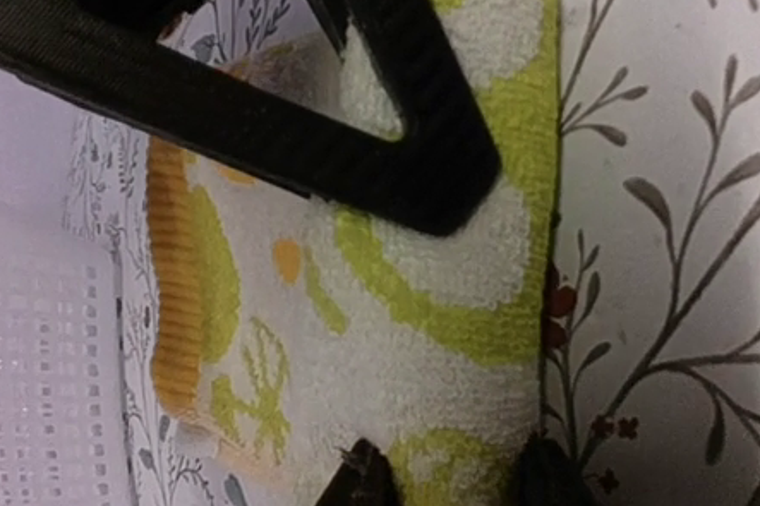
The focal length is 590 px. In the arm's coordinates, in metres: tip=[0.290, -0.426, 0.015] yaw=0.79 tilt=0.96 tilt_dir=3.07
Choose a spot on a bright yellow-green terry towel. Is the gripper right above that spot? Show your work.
Bright yellow-green terry towel: pixel (321, 326)
Spot straight below the gripper: (458, 464)
Gap right in the picture ≈ -0.013 m
Gap up in the picture ≈ 0.025 m
Picture right, in the arm's axes = (cos(yaw), sin(yaw)) = (cos(0.79), sin(0.79)) = (0.704, 0.710)
Picture up, in the arm's axes = (-sin(yaw), cos(yaw)) = (-0.710, 0.704)
Move = gap right × picture right + gap up × picture up = -0.013 × (0.704, 0.710) + 0.025 × (-0.710, 0.704) = (-0.027, 0.008) m
New position = tip + move = (0.290, -0.426) + (-0.027, 0.008) = (0.263, -0.418) m
Distance to move = √((-0.027)² + 0.008²) = 0.028 m
Lined up (within 0.02 m)? 0.028 ≥ 0.02, so no
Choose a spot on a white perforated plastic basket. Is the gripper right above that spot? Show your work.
White perforated plastic basket: pixel (24, 347)
Spot straight below the gripper: (458, 464)
Gap right in the picture ≈ -0.240 m
Gap up in the picture ≈ -0.005 m (measured in the arm's xy plane; from this camera angle, the point appears above the landing spot)
Picture right, in the arm's axes = (cos(yaw), sin(yaw)) = (cos(0.79), sin(0.79)) = (0.704, 0.710)
Picture up, in the arm's axes = (-sin(yaw), cos(yaw)) = (-0.710, 0.704)
Move = gap right × picture right + gap up × picture up = -0.240 × (0.704, 0.710) + (-0.005) × (-0.710, 0.704) = (-0.165, -0.174) m
New position = tip + move = (0.290, -0.426) + (-0.165, -0.174) = (0.125, -0.600) m
Distance to move = √((-0.165)² + (-0.174)²) = 0.240 m
Lined up (within 0.02 m)? 0.240 ≥ 0.02, so no
